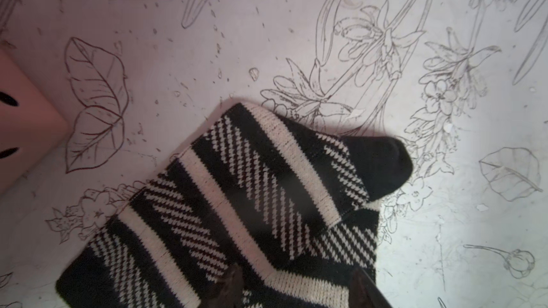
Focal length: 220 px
To point right at the black-and-white striped knitted sock at [232, 200], I need to shift 32 mm to the left and 21 mm up.
